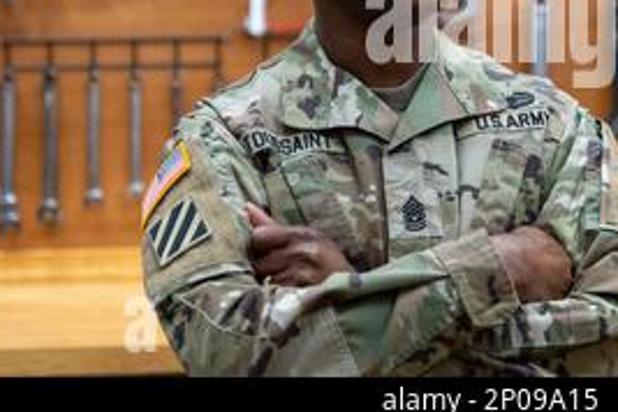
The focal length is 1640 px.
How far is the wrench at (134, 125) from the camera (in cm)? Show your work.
Edge pixels: (136, 70), (135, 196)
Physical size across the line of sight: about 27.9 cm
Apparent size = sqrt((136 - 135)^2 + (196 - 70)^2) = 126 px
Distance = focal length * physical size / apparent size = 1640 * 27.9 / 126 = 363.1 cm
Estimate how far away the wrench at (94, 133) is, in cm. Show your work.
Edge pixels: (93, 62), (93, 203)
Physical size across the line of sight: about 31.2 cm
Apparent size = 203 - 62 = 141 px
Distance = focal length * physical size / apparent size = 1640 * 31.2 / 141 = 362.9 cm
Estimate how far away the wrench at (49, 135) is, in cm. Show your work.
Edge pixels: (49, 65), (48, 224)
Physical size across the line of sight: about 34.9 cm
Apparent size = sqrt((49 - 48)^2 + (224 - 65)^2) = 159 px
Distance = focal length * physical size / apparent size = 1640 * 34.9 / 159 = 360.0 cm
